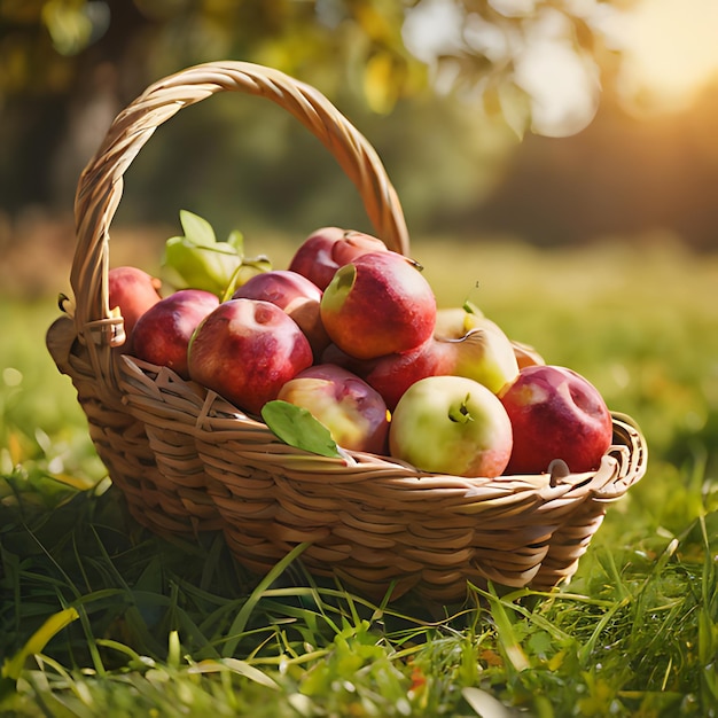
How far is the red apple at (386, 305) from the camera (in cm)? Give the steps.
Edge pixels: (320, 305), (436, 305)
Real size ≈ 7.2 cm
Size in pixels = 436 − 320 = 116 px
Focal length ≈ 1910 px
Depth = focal length × real size ÷ size in pixels = 1910 × 7.2 ÷ 116 = 118.6 cm
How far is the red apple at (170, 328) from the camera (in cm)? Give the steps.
Edge pixels: (188, 289), (155, 365)
Real size ≈ 5.2 cm
Size in pixels = √((188 − 155)² + (365 − 289)²) = 83 px
Depth = focal length × real size ÷ size in pixels = 1910 × 5.2 ÷ 83 = 119.7 cm
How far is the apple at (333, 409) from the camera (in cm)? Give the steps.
Edge pixels: (291, 380), (384, 452)
Real size ≈ 7.1 cm
Size in pixels = √((384 − 291)² + (452 − 380)²) = 118 px
Depth = focal length × real size ÷ size in pixels = 1910 × 7.1 ÷ 118 = 114.9 cm
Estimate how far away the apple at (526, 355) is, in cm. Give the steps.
Edge pixels: (513, 341), (521, 369)
Real size ≈ 1.9 cm
Size in pixels = √((521 − 513)² + (369 − 341)²) = 29 px
Depth = focal length × real size ÷ size in pixels = 1910 × 1.9 ÷ 29 = 125.1 cm
